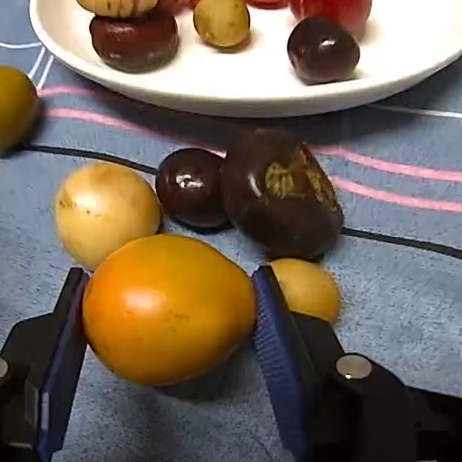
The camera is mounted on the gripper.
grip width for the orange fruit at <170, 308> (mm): 39
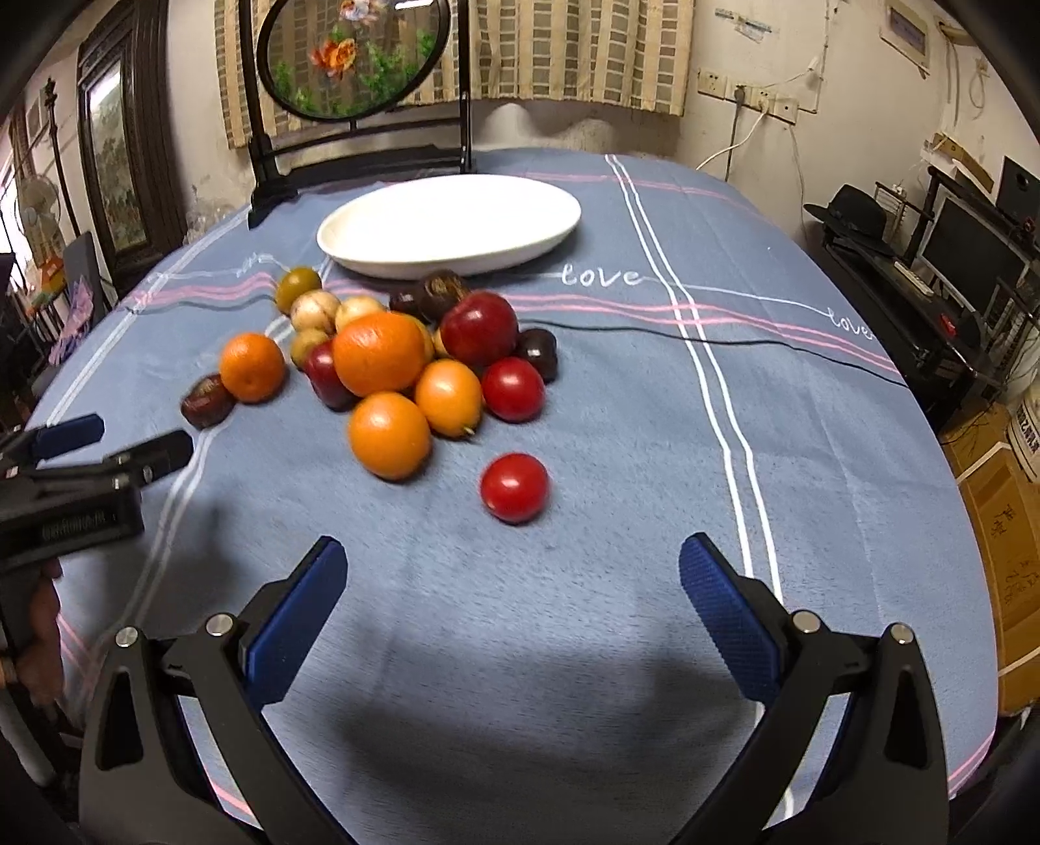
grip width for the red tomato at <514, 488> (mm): 30
